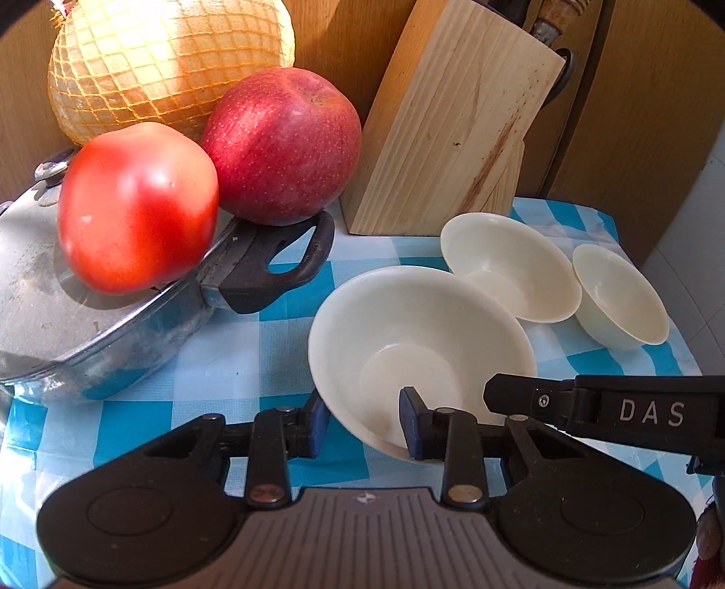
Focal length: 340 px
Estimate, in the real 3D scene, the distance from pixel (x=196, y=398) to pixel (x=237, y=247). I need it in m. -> 0.093 meters.
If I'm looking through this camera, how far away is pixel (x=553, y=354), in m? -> 0.228 meters.
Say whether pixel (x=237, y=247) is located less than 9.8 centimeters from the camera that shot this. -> No.
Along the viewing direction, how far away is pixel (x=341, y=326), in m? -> 0.160 meters.
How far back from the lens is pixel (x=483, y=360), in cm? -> 16.9 centimeters.
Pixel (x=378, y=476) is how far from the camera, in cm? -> 16.4 centimeters.
